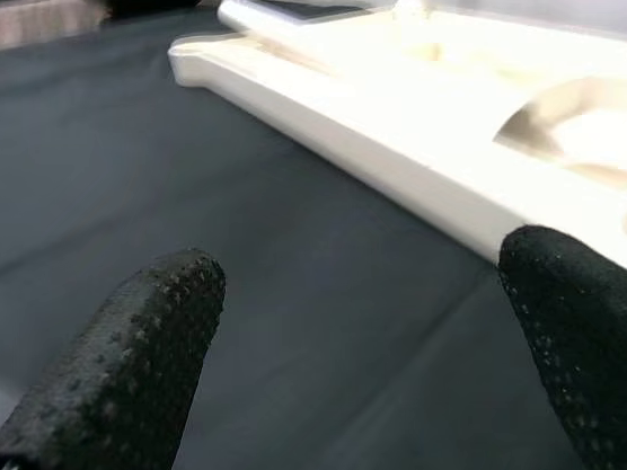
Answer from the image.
**What's the camera depth reading for pixel (173, 432)?**
7.4 centimetres

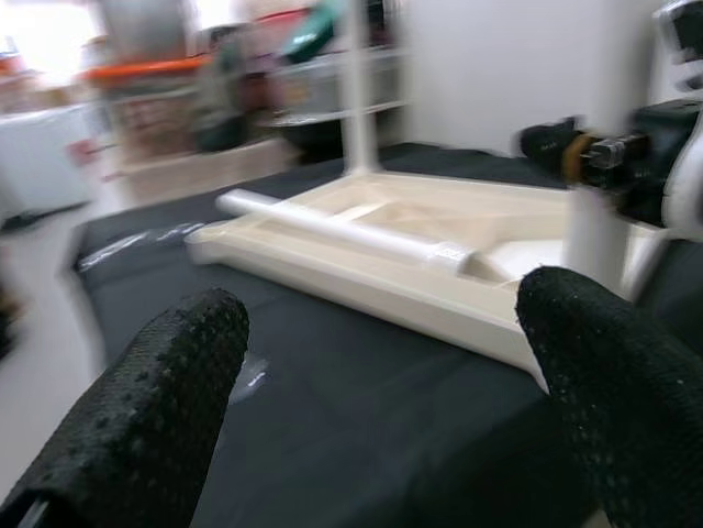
**What's the camera depth reading for pixel (461, 332)?**
35.3 centimetres

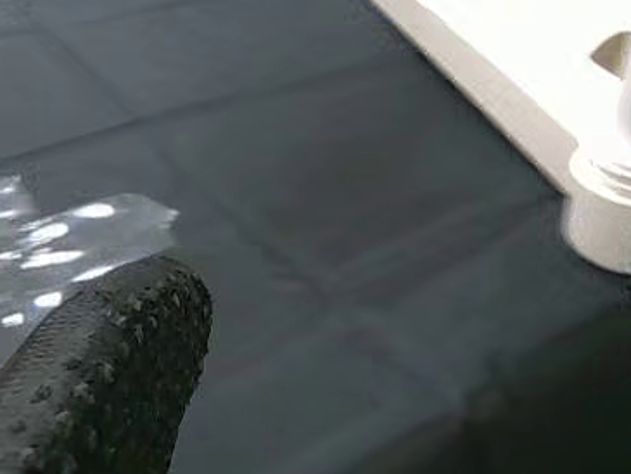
**What's the camera depth reading for pixel (298, 334)?**
27.0 centimetres

